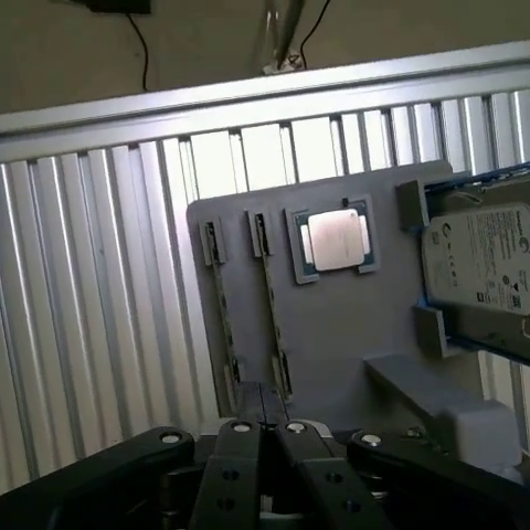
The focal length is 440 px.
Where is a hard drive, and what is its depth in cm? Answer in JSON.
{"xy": [499, 243], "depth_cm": 23.9}
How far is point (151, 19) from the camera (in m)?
1.17
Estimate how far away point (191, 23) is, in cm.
116.9
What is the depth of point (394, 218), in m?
0.33
